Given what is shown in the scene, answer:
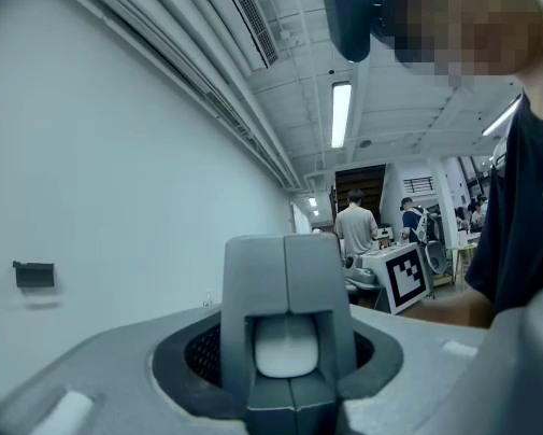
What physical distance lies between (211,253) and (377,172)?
3.903m

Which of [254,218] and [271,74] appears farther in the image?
[254,218]

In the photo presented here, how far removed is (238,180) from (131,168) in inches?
52.30

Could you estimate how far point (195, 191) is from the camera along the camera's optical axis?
4.271ft

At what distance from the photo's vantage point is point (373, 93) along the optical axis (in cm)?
159.8

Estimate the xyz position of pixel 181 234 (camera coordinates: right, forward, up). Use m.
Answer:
(-0.654, 1.095, -0.119)

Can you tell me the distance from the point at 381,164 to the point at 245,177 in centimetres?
288.8

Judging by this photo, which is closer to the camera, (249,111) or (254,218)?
(249,111)

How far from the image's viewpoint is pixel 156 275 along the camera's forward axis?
2.772ft

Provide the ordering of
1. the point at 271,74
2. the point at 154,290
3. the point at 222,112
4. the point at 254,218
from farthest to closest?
1. the point at 254,218
2. the point at 222,112
3. the point at 271,74
4. the point at 154,290

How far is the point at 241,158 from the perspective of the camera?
219.5cm

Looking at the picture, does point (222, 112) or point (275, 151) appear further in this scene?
point (275, 151)

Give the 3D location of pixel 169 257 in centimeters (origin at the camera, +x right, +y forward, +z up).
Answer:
(-67.3, 96.0, -26.3)

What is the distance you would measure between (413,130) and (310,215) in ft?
11.026

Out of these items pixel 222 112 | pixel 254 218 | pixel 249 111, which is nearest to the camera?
pixel 222 112

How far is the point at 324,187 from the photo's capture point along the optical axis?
4152 mm

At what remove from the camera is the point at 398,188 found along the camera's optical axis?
301.4 centimetres

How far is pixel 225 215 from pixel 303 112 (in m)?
1.754

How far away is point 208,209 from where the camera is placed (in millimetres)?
1420

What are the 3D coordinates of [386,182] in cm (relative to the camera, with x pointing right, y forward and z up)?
(290.1, 352.4, 90.1)

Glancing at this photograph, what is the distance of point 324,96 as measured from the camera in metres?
1.722

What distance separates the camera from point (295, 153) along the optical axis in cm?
306.7

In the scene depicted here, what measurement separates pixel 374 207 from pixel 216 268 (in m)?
4.369
